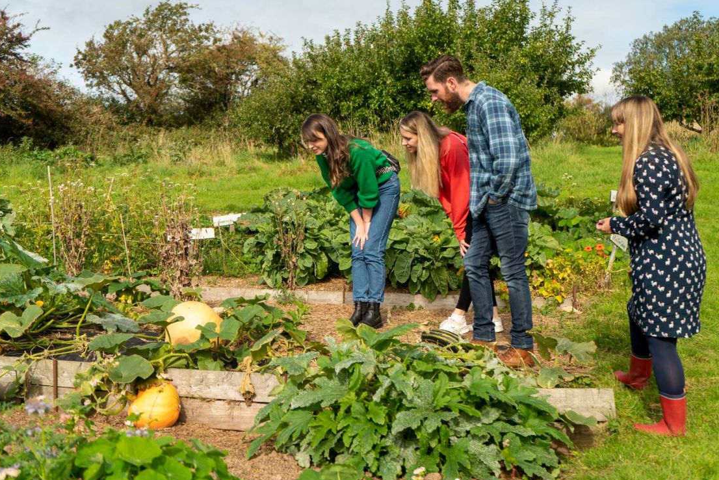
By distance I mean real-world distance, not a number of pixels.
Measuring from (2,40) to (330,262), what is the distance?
1434 cm

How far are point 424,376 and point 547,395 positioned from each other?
1.90 feet

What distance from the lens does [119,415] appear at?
3.29 metres

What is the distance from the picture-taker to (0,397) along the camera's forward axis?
3362 millimetres

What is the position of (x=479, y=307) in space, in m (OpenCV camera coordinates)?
(0.71, 0.40, 3.93)

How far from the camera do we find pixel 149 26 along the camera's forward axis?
23.5 metres

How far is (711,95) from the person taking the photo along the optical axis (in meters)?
18.9

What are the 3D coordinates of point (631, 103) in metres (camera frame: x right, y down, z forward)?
(1.27, -0.64, 3.12)

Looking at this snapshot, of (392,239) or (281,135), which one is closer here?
(392,239)

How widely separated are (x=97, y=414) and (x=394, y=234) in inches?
110

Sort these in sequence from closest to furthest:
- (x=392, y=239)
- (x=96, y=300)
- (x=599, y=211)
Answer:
1. (x=96, y=300)
2. (x=392, y=239)
3. (x=599, y=211)

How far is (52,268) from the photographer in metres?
4.41

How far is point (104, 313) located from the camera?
4.13 meters

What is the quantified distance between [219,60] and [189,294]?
66.3ft

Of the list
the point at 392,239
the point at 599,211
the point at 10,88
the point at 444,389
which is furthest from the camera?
the point at 10,88

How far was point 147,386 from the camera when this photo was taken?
3238 millimetres

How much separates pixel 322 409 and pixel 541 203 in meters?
4.03

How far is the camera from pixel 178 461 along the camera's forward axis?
1894mm

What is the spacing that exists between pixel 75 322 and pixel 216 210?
14.6ft

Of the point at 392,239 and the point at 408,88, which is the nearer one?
the point at 392,239

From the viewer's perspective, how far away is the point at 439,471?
269cm

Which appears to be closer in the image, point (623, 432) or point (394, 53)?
point (623, 432)

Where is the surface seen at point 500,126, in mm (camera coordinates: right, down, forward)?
(750, -605, 3543)
